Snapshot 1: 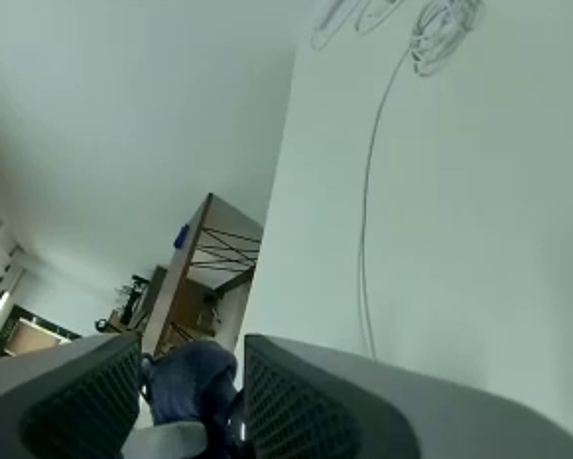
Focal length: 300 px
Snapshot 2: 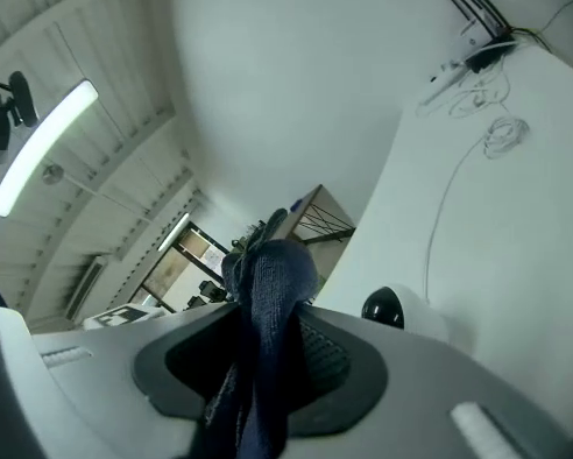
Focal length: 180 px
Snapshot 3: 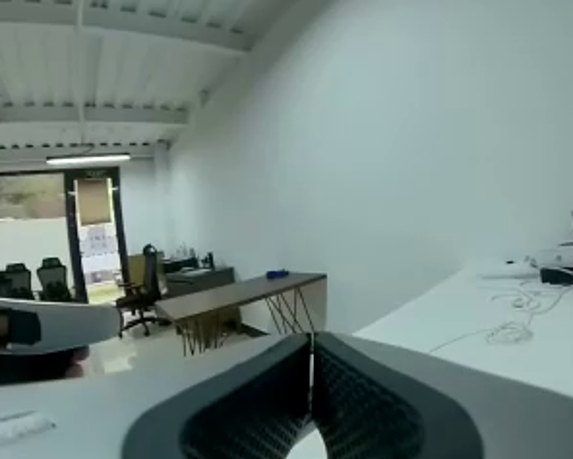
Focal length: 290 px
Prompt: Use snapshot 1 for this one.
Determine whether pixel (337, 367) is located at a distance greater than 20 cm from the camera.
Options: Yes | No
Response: No

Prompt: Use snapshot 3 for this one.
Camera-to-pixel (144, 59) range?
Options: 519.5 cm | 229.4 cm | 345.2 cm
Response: 229.4 cm

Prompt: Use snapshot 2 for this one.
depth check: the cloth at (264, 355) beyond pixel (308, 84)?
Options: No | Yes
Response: No

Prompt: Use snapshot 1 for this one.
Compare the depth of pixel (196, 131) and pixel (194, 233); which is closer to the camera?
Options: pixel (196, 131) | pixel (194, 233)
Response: pixel (196, 131)

